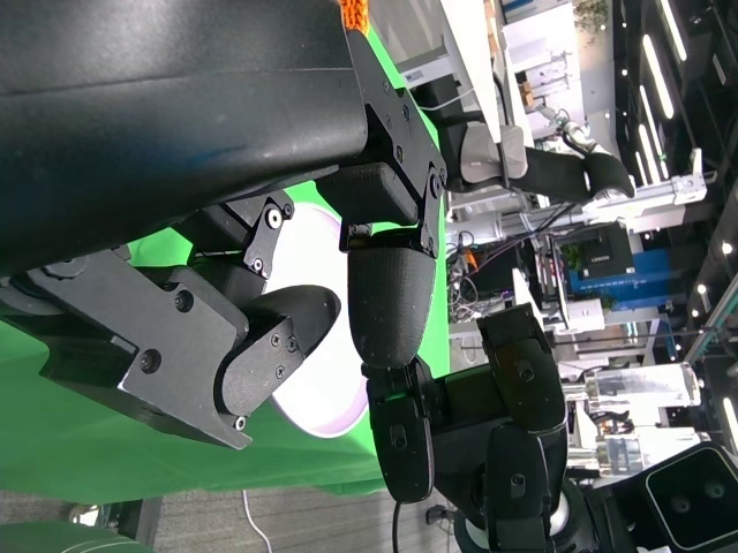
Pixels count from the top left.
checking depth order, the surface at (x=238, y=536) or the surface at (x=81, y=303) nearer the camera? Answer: surface at (x=81, y=303)
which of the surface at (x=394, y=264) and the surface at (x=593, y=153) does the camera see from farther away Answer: surface at (x=593, y=153)
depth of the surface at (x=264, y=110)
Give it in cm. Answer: 7.3
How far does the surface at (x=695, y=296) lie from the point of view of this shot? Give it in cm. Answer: 504.1
